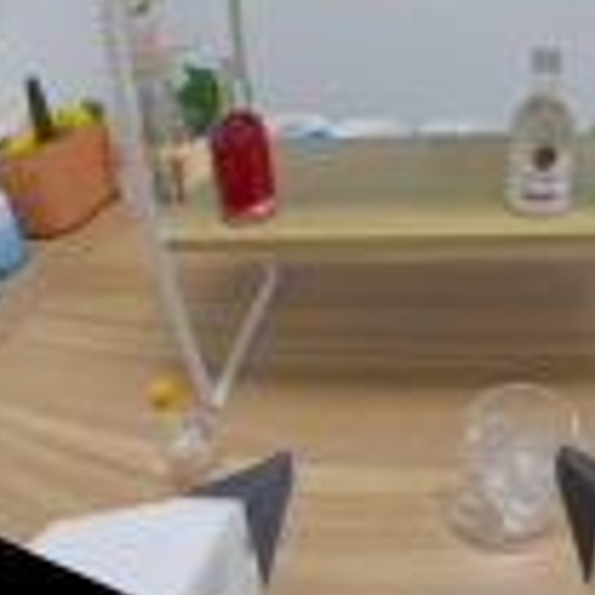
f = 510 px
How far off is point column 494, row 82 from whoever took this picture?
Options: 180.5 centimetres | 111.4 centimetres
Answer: 180.5 centimetres
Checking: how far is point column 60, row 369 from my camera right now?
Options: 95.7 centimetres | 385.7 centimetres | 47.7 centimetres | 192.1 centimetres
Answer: 47.7 centimetres
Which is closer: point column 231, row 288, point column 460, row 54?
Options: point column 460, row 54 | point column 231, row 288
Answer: point column 231, row 288
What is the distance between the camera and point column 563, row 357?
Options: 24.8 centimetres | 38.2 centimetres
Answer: 38.2 centimetres
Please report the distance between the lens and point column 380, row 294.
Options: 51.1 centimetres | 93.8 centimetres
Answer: 51.1 centimetres
